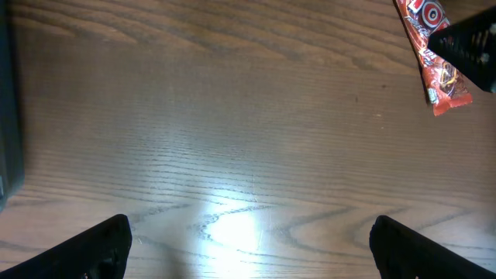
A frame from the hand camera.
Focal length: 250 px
Is the gap between the fingertips and the red packet at column 422, row 15 smaller than 7 inches? no
